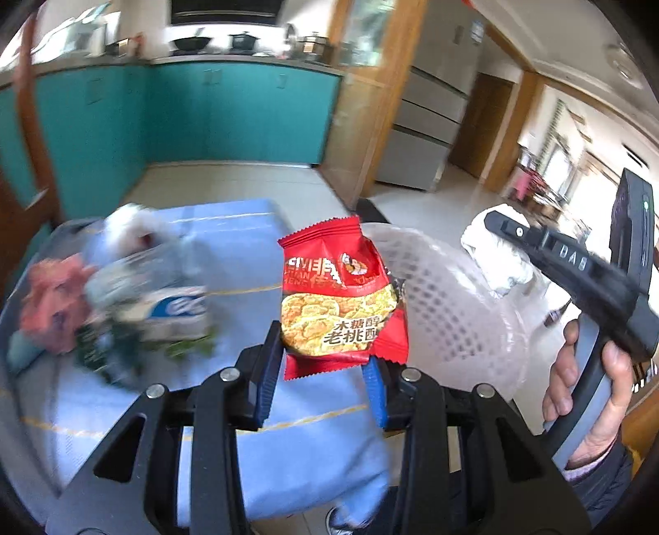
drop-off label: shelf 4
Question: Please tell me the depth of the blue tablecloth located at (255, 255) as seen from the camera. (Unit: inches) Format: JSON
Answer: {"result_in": 12.7}

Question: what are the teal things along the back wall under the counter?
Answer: kitchen cabinets

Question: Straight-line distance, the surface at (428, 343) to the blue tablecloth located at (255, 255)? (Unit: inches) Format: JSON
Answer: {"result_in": 11.8}

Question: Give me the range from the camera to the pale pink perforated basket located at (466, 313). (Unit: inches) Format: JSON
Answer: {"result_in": 12.8}

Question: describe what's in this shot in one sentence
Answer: A black two-jaw gripper holds a red snack packet over a blue cloth-covered surface with assorted packaging and a perforated basket, with a teal-cabinet kitchen behind.

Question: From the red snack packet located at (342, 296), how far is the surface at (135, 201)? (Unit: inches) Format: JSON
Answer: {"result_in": 56.5}

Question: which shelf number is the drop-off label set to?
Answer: shelf 4

